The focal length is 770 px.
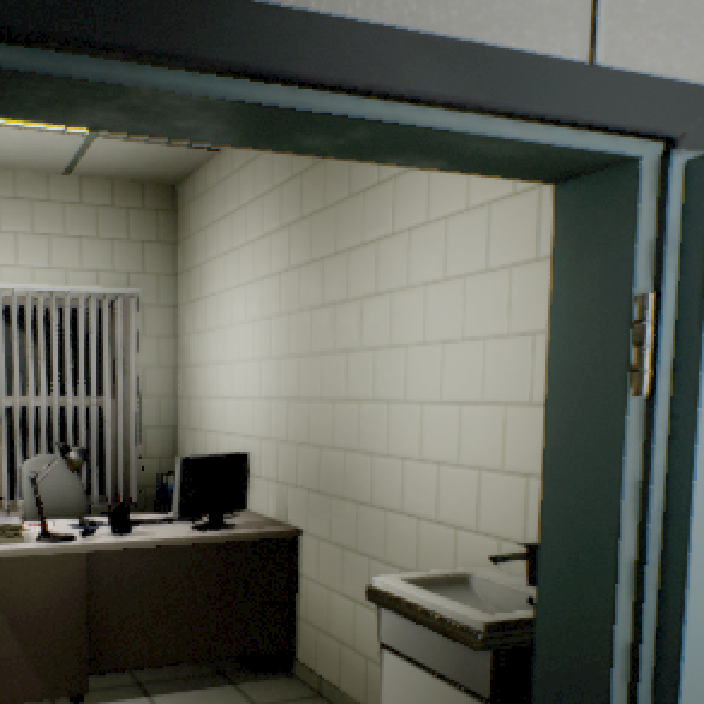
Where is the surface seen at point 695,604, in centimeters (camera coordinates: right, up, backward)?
(61, -47, -149)

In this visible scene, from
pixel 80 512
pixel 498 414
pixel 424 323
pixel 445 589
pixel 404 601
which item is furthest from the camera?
pixel 80 512

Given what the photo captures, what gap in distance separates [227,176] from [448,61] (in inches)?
167

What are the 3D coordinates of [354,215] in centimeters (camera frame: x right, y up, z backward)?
(-2, 64, -396)

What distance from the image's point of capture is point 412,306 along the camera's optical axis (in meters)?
3.52

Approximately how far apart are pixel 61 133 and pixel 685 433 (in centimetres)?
447

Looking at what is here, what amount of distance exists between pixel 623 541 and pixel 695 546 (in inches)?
4.5

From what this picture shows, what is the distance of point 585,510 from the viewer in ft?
5.28

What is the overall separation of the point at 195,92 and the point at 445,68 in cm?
41

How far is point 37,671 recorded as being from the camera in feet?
11.5

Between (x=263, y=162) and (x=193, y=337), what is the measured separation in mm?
1587

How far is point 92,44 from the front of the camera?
1038 mm

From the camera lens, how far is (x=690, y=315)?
1.53 m

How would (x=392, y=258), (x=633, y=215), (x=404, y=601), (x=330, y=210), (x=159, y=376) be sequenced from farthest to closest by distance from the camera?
1. (x=159, y=376)
2. (x=330, y=210)
3. (x=392, y=258)
4. (x=404, y=601)
5. (x=633, y=215)

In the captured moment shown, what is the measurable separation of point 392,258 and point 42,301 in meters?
3.12

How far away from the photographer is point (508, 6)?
1428 millimetres

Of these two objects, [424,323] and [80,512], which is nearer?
[424,323]

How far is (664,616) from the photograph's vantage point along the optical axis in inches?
59.6

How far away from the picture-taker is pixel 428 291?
342cm

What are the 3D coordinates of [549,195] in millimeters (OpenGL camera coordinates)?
(627, 497, -2891)

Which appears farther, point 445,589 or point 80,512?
point 80,512

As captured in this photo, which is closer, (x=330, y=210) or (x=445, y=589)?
(x=445, y=589)

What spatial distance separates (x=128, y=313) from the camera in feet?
19.8
